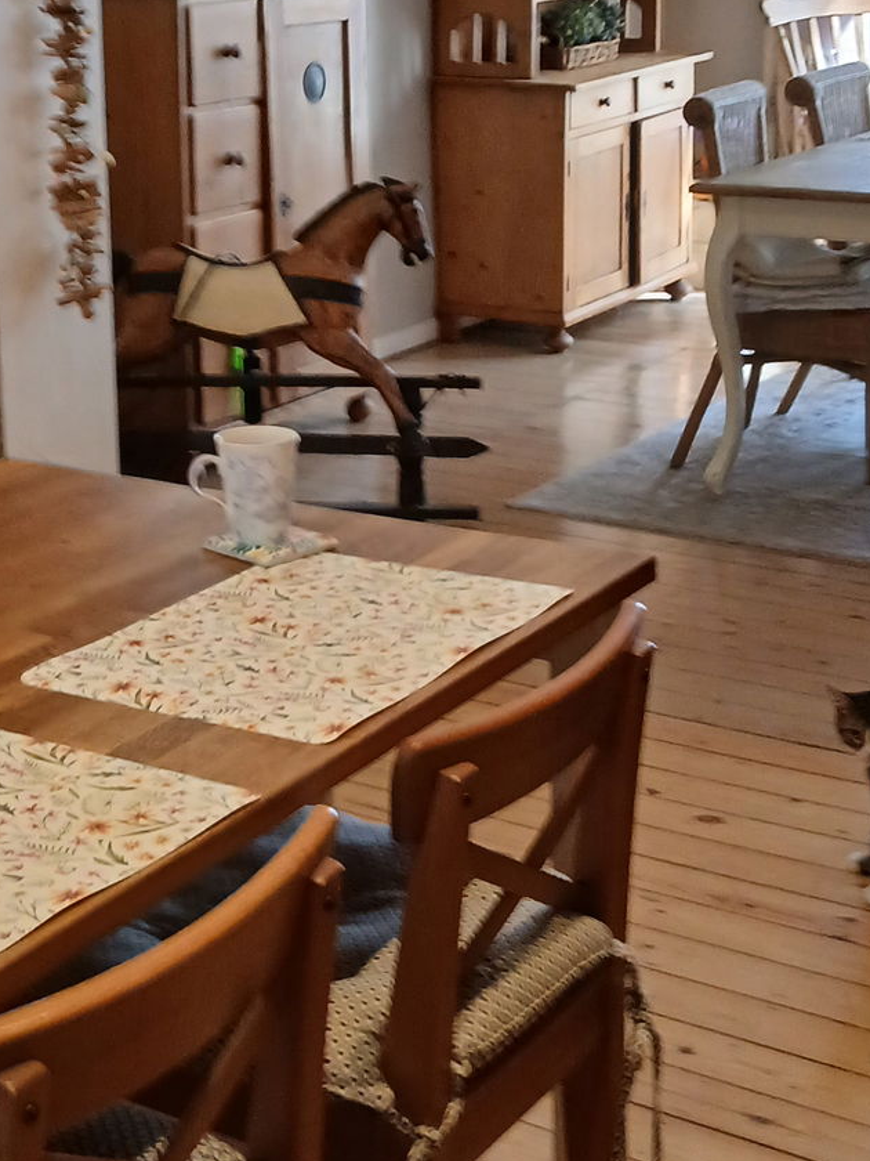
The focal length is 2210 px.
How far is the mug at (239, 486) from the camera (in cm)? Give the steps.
Edge pixels: (243, 423), (243, 555)
True size ≈ 13.0 cm
Apparent size = 555 − 423 = 132 px
Distance = focal length × true size ÷ apparent size = 2210 × 13.0 ÷ 132 = 217.7 cm
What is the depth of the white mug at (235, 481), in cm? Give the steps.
Edge pixels: (242, 423), (242, 554)
True size ≈ 12.9 cm
Apparent size = 554 − 423 = 131 px
Distance = focal length × true size ÷ apparent size = 2210 × 12.9 ÷ 131 = 217.6 cm
